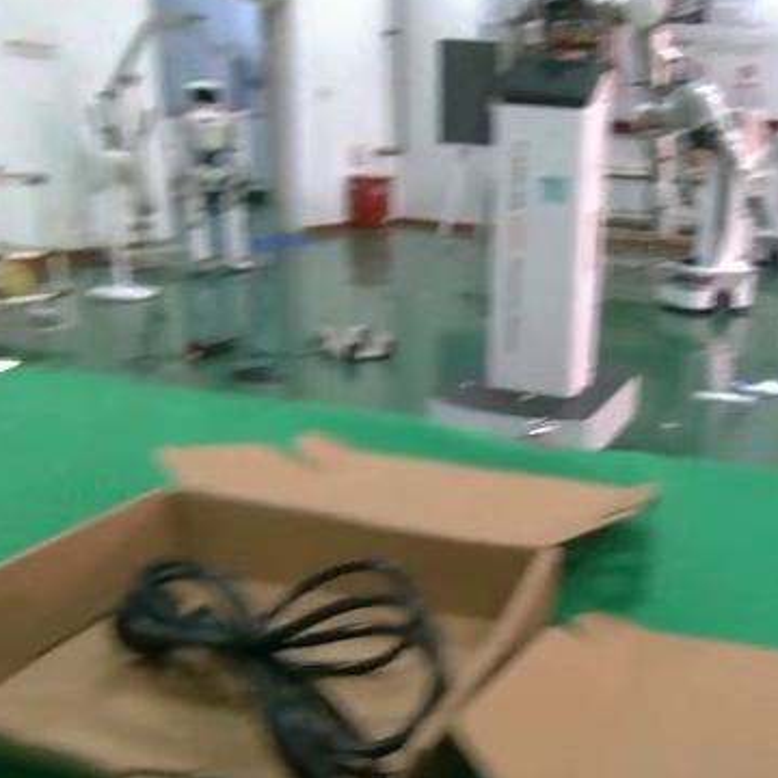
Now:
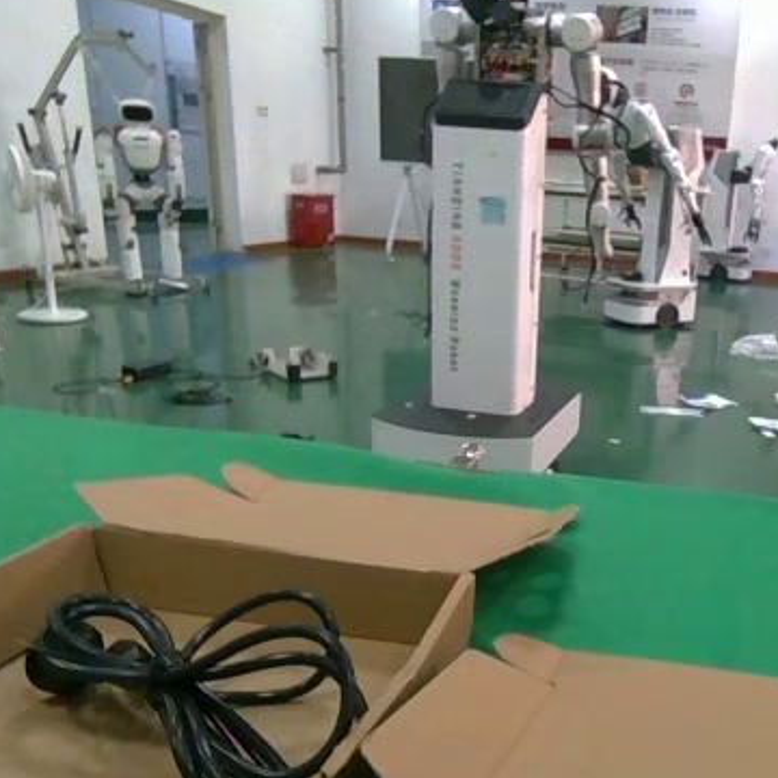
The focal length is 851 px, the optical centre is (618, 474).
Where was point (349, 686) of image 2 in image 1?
[432, 659]
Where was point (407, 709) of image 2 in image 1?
[495, 685]
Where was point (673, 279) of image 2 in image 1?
[728, 264]
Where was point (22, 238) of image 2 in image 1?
[93, 218]
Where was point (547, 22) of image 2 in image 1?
[610, 0]
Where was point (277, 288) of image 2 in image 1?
[335, 269]
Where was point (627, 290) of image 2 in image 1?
[681, 275]
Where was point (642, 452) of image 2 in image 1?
[695, 438]
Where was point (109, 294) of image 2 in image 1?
[174, 273]
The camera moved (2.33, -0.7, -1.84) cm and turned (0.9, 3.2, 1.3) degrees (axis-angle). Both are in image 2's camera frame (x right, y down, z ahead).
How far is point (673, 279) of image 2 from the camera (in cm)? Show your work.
Match in image 1: (728, 264)
Lens distortion: small
Corrected for the turn = (728, 264) rotated by (-0.9, -3.2, -1.3) degrees = (675, 277)
Shift in x = 675 - 673 = 2 px, too small to triangulate
Depth ≈ 543.5 cm
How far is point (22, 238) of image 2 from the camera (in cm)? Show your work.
Match in image 1: (93, 218)
Lens distortion: too large to triangulate
Depth ≈ 510.6 cm
